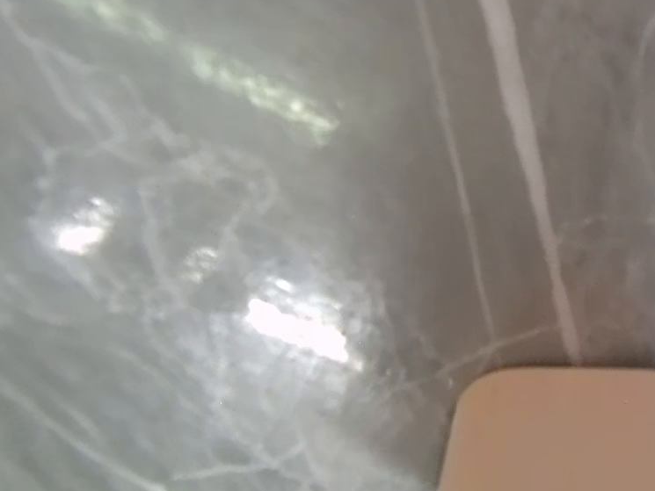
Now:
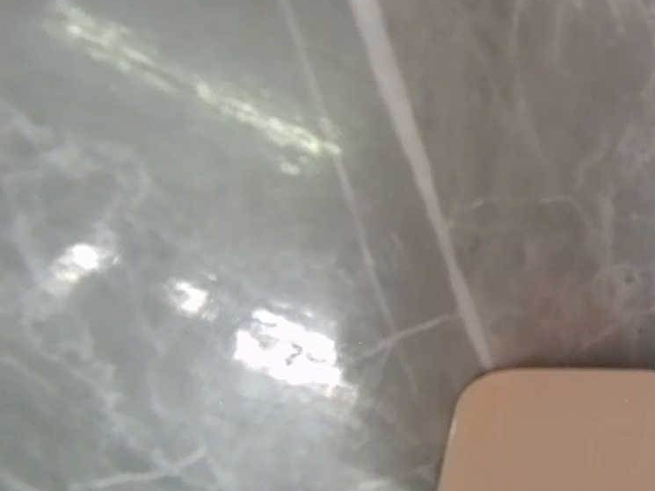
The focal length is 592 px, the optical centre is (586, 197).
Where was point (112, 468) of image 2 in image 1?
[215, 460]
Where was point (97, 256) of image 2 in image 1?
[219, 259]
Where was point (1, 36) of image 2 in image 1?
[149, 45]
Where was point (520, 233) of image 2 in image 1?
[624, 250]
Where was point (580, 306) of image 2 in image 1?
out of view
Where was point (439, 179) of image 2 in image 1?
[553, 197]
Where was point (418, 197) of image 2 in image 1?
[532, 213]
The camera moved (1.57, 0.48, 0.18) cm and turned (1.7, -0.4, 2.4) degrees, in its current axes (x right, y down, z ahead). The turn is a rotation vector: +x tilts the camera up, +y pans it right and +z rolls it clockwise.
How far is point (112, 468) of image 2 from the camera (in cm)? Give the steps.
In image 1: (215, 460)
Lens distortion: small, but non-square pixels can throw off triangulation
Depth by eye ~ 8.7 cm
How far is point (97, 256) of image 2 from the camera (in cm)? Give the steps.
In image 1: (219, 259)
Lens distortion: small
Without the rotation = (219, 259) rotated by (-1.7, 0.4, -2.4) degrees = (227, 292)
Shift in x = 227 - 97 = 130 px
Pixels from centre = 227 - 586 = -359 px
Depth = (focal length * move right - pixels from centre * move ahead) / shift = (592 * 1.57 - (-359) * 0.18) / 130 = (929.44 - (-64.62)) / 130 = 994.06 / 130 = 7.6 cm
